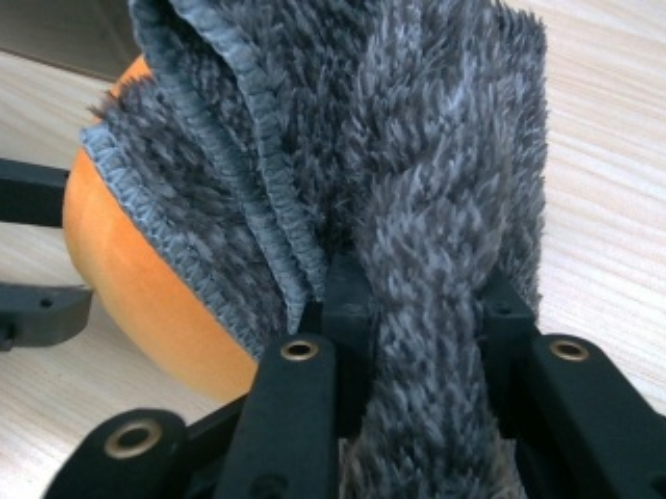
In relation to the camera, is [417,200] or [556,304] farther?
[556,304]

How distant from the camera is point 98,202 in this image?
12.1cm

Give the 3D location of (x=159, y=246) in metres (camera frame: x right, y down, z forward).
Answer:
(-0.035, -0.001, 0.096)

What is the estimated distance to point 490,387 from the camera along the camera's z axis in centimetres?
7.5

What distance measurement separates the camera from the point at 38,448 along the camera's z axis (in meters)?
0.175

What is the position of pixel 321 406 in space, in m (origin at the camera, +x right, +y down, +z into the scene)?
(-0.001, 0.021, 0.059)

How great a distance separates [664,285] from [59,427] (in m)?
0.255

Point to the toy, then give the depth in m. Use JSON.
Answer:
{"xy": [150, 302], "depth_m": 0.125}

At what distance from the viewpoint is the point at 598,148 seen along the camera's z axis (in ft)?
0.739

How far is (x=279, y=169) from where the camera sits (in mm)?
89

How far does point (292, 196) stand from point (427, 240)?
3.0 centimetres

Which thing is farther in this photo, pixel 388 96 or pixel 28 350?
pixel 28 350

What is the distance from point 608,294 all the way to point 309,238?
0.159 metres

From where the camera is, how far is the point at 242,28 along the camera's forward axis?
0.082 meters

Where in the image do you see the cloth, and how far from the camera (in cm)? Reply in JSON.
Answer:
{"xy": [417, 208], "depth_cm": 7.8}

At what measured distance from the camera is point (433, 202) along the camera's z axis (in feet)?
0.253

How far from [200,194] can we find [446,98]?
0.052 m

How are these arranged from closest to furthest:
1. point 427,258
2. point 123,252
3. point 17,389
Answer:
point 427,258 → point 123,252 → point 17,389

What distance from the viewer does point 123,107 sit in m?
0.093
